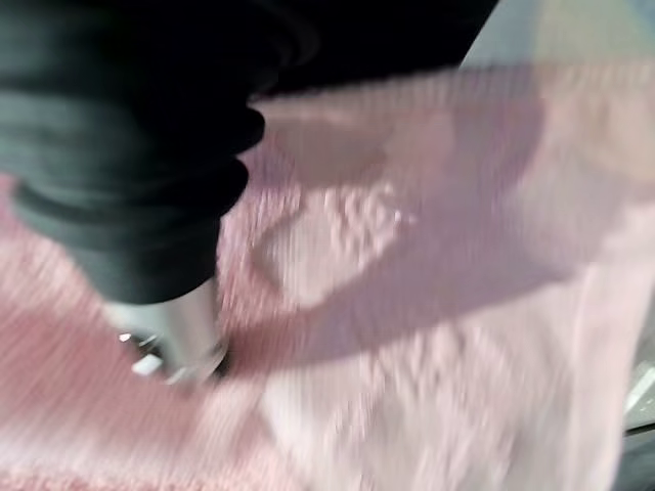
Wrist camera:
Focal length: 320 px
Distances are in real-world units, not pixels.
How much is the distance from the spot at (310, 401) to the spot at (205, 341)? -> 4.4 cm
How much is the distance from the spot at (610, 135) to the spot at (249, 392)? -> 15.3 cm
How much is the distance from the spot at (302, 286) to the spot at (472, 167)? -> 7.3 cm
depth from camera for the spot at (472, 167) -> 11.3 cm
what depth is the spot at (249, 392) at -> 11.6 cm
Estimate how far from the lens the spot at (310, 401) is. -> 10.8 cm
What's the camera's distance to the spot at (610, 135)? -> 10.9 cm
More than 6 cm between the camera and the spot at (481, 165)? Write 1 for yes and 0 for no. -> 1
